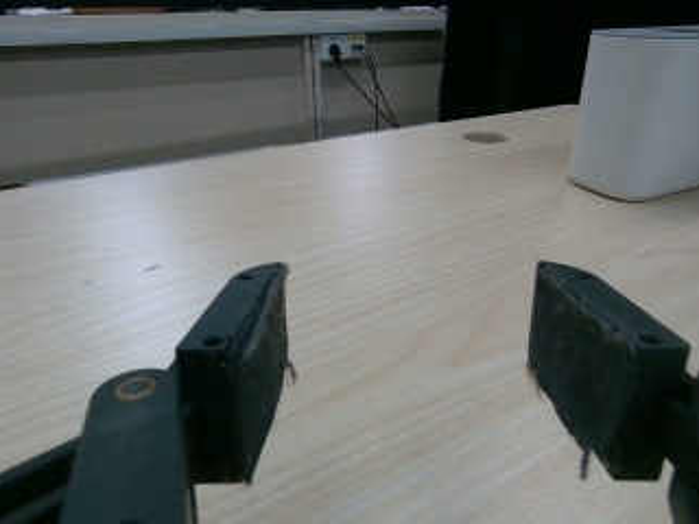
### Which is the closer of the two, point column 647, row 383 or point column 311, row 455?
Point column 647, row 383

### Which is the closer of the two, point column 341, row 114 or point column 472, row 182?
Point column 472, row 182

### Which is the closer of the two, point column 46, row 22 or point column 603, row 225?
Point column 603, row 225

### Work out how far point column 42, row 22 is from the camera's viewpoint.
121.3 cm

